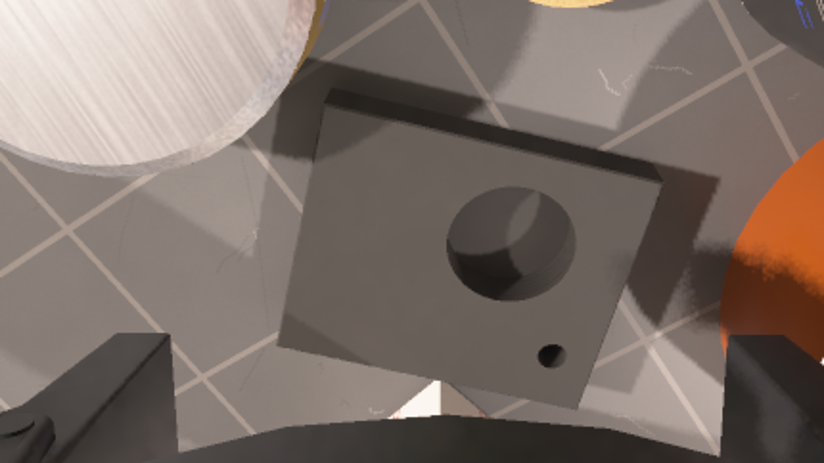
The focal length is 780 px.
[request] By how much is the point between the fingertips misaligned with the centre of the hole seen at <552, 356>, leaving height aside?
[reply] Roughly 4.6 cm
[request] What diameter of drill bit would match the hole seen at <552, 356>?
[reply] Roughly 0.7 cm
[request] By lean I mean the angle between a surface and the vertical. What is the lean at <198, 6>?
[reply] Roughly 90 deg
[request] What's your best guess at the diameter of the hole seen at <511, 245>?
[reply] Roughly 3.0 cm
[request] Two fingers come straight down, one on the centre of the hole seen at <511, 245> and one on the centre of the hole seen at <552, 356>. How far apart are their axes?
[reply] Roughly 3.2 cm
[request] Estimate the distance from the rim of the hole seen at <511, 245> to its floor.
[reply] Roughly 1.1 cm
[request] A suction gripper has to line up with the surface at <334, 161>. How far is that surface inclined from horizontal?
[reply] Roughly 0 deg
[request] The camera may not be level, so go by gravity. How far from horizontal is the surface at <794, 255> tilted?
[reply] Roughly 90 deg
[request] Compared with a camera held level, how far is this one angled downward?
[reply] Roughly 63 deg
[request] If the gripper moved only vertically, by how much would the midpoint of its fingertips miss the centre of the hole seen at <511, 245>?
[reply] Roughly 1.7 cm
